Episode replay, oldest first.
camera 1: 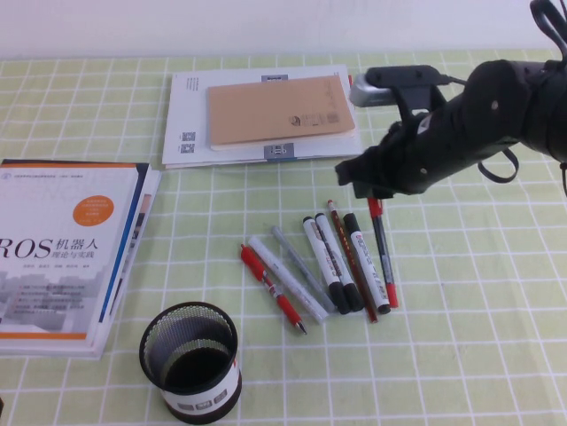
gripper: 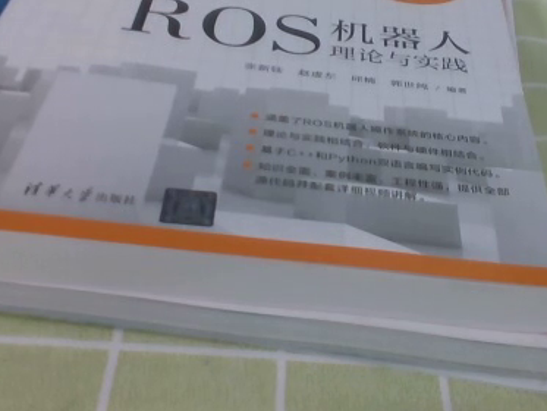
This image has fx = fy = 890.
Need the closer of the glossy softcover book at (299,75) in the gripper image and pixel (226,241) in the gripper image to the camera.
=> Pixel (226,241) in the gripper image is the nearer one.
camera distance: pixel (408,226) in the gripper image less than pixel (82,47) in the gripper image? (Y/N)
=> Y
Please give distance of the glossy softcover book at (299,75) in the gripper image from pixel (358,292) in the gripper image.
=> It's about 0.09 m.
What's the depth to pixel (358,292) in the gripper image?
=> That's 0.24 m.
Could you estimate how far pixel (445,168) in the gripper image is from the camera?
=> Estimated at 0.27 m.
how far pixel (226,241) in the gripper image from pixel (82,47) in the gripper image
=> roughly 0.11 m
